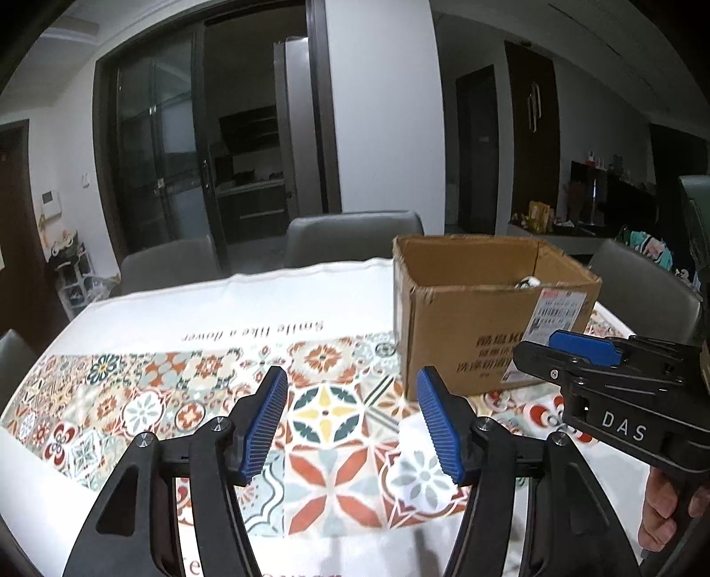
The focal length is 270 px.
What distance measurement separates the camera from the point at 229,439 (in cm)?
7.2

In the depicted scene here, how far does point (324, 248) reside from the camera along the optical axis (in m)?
0.69

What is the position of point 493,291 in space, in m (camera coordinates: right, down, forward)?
(0.122, -0.009, 0.214)

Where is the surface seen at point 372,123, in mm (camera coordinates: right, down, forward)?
(107, -902, 1163)

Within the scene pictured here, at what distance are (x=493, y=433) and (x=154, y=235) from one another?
1949 millimetres

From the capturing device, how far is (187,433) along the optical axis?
0.26 m

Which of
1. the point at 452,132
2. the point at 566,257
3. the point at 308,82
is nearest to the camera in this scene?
the point at 566,257

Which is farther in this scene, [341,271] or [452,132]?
[452,132]

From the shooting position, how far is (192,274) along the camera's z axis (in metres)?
0.66

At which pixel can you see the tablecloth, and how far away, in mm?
(177, 399), 308 mm

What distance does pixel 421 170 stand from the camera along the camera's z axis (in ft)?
4.30

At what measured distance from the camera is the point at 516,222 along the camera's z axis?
2.15 m

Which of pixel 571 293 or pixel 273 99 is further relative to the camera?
pixel 273 99

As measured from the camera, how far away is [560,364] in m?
0.11

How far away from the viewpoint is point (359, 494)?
0.21 m

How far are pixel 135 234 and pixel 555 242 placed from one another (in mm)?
3382

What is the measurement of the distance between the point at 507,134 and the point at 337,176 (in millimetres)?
1937

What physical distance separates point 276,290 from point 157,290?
40.7 centimetres
